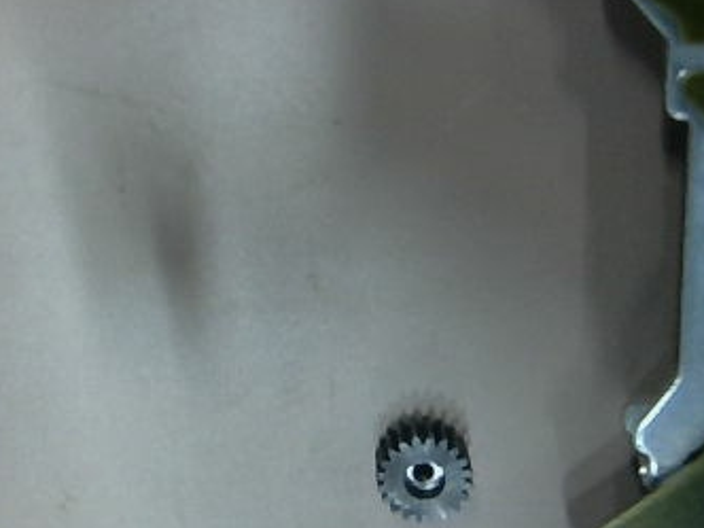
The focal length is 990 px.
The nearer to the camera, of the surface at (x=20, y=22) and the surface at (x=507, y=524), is the surface at (x=20, y=22).
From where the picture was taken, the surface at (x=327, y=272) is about 8 inches away.
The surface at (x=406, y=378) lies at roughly 9 inches from the camera.
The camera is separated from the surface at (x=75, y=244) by 8 inches.
